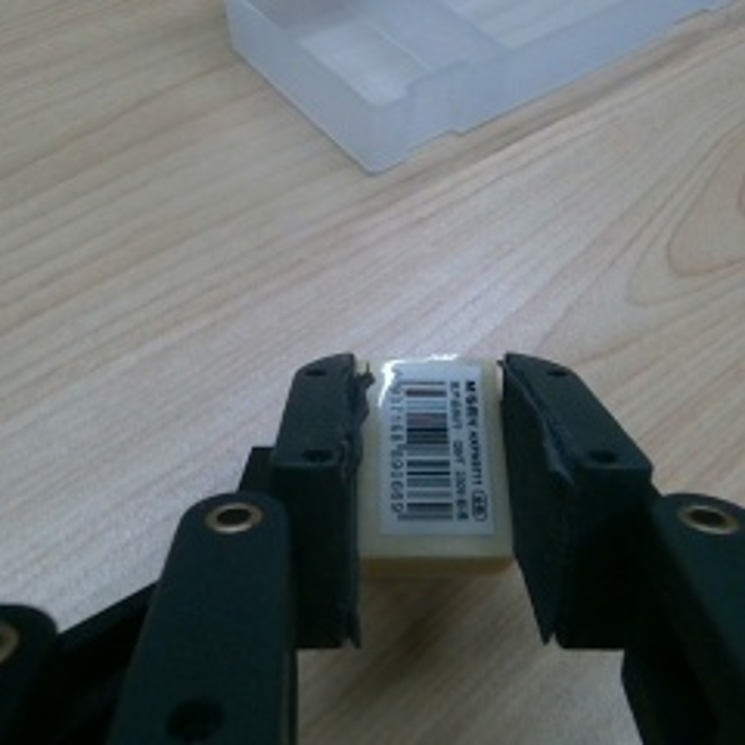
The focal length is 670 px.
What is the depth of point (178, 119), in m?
0.178
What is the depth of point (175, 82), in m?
0.187
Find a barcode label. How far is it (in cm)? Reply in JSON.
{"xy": [433, 395], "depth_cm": 10.4}
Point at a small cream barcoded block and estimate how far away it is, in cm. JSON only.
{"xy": [433, 485], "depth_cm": 9.4}
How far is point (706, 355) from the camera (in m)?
0.141
